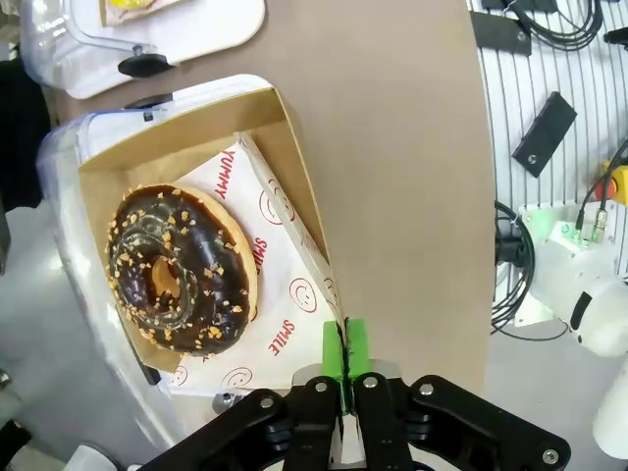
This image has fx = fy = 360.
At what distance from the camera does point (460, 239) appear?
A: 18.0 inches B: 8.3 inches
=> A
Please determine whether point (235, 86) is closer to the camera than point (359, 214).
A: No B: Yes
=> B
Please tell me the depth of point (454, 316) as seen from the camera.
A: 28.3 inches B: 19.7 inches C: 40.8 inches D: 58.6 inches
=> B
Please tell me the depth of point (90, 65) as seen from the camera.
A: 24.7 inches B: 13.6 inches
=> B
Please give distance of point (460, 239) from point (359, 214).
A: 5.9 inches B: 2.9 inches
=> A
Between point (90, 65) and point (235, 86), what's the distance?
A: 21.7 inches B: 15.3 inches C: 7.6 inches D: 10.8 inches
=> C
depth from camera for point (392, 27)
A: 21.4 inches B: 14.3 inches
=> B
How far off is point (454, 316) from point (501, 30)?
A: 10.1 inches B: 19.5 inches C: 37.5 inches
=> B
